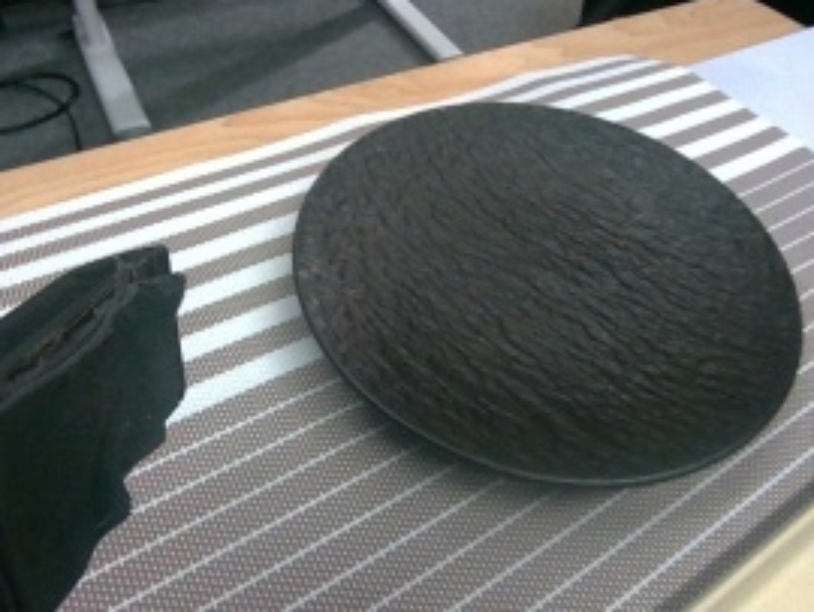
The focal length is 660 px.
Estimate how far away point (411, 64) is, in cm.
156.8
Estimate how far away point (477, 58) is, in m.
0.462
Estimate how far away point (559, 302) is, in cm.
27.2
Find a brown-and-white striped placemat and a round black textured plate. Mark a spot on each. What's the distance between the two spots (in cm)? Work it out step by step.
Brown-and-white striped placemat: at (306, 511), depth ≈ 21.0 cm
Round black textured plate: at (544, 278), depth ≈ 28.0 cm
Gap in the image plane ≈ 11.4 cm
Depth gap = 28.0 - 21.0 = 7.0 cm
Straight-line distance = sqrt(gap in the image plane^2 + depth gap^2) = sqrt(11.4^2 + 7.0^2) = 13.4 cm
